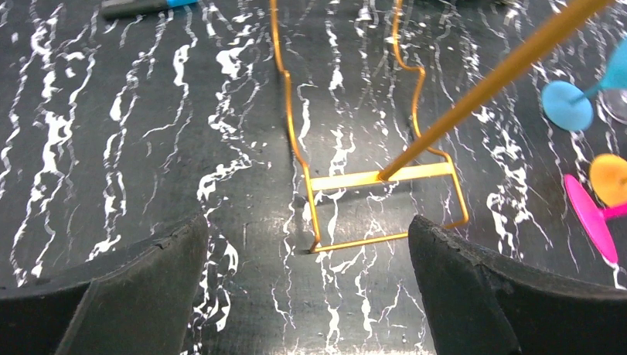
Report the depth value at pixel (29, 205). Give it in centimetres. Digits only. 30.5
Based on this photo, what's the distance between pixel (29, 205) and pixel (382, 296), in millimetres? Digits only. 347
